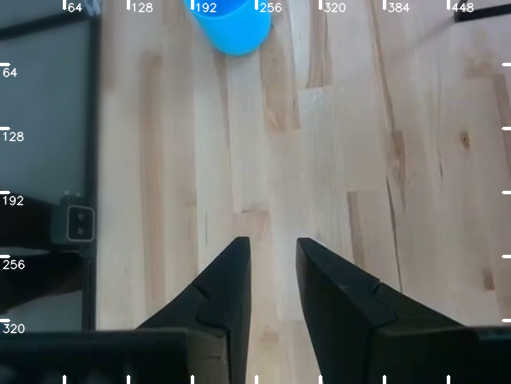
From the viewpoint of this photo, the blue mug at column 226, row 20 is 15.0 inches away.
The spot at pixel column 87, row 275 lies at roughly 18.1 inches from the camera.
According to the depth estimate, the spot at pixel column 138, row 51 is 19.6 inches from the camera.
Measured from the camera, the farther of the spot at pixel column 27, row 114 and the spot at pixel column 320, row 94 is the spot at pixel column 27, row 114.
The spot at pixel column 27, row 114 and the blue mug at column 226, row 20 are 48.1 inches apart.
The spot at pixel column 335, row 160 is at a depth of 16.3 inches.
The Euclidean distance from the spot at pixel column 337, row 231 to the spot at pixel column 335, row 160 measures 3.2 inches.
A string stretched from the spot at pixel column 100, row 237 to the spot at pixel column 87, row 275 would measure 2.1 inches.
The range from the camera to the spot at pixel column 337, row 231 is 15.8 inches.
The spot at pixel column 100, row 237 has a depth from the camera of 18.3 inches.
